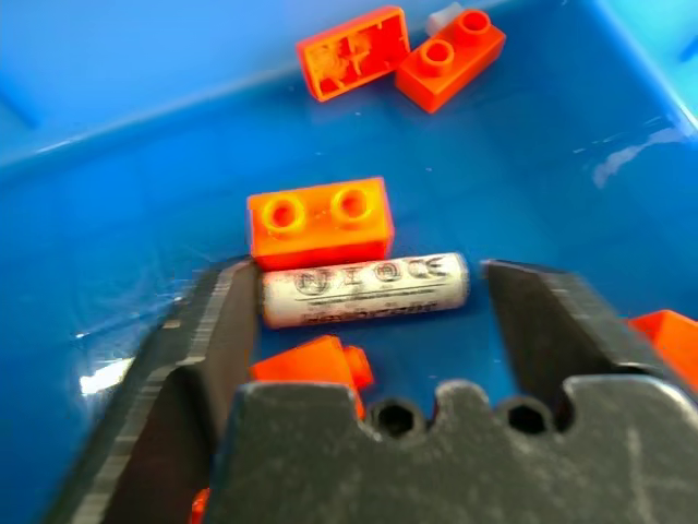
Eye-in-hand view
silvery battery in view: yes
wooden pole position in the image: not in frame
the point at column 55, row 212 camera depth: 5 inches
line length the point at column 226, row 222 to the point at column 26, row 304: 2 inches
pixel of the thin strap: not in view
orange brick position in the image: column 319, row 223
